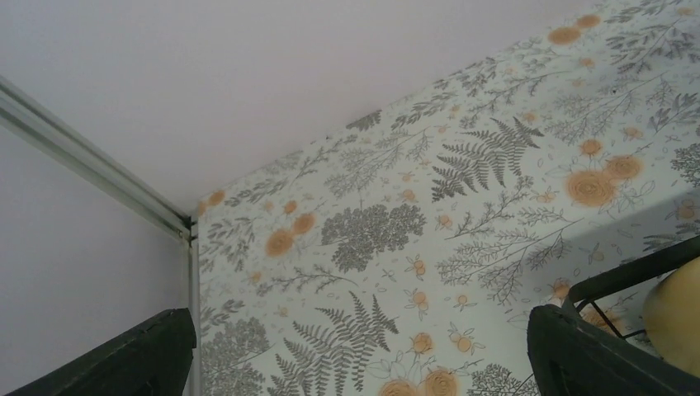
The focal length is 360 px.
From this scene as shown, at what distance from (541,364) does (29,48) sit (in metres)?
0.503

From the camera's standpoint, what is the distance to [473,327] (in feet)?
1.099

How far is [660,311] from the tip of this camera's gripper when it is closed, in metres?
0.264

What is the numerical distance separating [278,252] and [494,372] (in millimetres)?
278

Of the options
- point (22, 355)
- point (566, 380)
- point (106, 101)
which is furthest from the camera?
point (106, 101)

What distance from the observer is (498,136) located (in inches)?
17.56

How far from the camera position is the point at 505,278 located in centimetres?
35.0

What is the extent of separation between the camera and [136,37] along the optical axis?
383 mm

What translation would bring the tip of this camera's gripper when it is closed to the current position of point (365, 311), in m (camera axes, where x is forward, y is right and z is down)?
(0.283, 0.013, 0.087)

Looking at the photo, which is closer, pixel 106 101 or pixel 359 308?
pixel 359 308

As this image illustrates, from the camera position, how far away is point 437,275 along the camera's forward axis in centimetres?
37.4

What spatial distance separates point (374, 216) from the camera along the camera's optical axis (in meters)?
0.442

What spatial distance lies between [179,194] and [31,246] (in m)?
0.220

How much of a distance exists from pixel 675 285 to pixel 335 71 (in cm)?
41.3

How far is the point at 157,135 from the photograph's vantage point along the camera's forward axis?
47.2cm

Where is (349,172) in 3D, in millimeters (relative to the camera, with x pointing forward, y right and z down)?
(497, -2, -34)

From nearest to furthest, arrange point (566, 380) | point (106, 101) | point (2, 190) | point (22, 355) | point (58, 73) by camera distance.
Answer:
point (566, 380) < point (22, 355) < point (2, 190) < point (58, 73) < point (106, 101)

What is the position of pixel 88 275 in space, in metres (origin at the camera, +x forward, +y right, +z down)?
(0.385, -0.286, 0.086)

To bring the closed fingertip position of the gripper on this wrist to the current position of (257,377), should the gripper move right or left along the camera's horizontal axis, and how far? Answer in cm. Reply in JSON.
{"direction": "left", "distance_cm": 10.1}

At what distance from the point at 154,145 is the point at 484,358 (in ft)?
1.544

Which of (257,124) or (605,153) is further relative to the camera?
(257,124)

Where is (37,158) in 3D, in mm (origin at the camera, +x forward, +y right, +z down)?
(393, -349, -43)

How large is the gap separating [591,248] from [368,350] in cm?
23.7

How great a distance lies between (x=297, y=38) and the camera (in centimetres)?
43.7

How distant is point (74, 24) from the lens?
1.176ft

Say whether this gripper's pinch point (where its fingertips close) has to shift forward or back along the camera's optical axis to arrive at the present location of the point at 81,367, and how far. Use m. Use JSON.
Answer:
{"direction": "back", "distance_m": 0.033}
